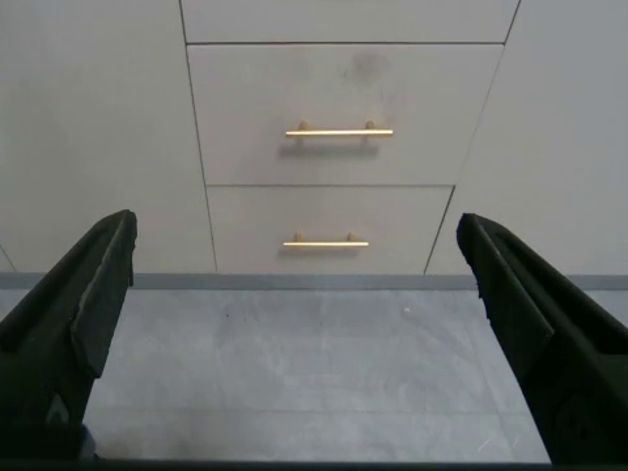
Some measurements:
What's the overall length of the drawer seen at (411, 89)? 40.8 cm
